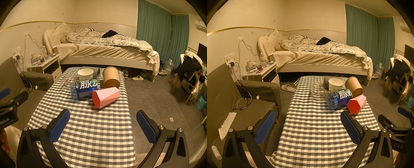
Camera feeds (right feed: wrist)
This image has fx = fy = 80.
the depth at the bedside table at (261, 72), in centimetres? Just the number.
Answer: 82.9
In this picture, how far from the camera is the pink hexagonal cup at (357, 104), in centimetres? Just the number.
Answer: 26.6
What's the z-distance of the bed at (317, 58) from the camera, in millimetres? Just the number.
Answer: 1214
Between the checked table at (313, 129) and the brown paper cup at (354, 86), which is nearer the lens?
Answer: checked table
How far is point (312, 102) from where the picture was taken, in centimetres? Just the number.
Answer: 36.5
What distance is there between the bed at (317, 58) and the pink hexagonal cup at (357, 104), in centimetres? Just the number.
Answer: 109.6
